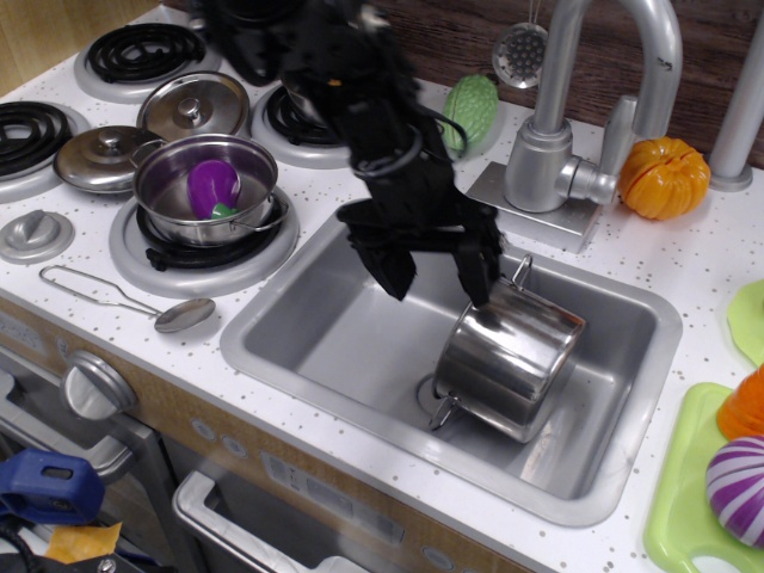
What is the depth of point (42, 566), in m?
0.257
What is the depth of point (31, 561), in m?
0.258
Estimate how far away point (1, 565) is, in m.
0.257
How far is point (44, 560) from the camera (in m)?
0.258
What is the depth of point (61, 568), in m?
0.256
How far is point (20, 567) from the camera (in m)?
0.256
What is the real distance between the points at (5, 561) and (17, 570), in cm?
0.6
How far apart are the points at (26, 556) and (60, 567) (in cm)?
1.4
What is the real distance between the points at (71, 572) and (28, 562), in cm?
1.7
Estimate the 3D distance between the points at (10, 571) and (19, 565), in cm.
0.3
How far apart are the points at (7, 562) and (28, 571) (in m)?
0.009
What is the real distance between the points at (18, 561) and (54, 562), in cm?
1.3
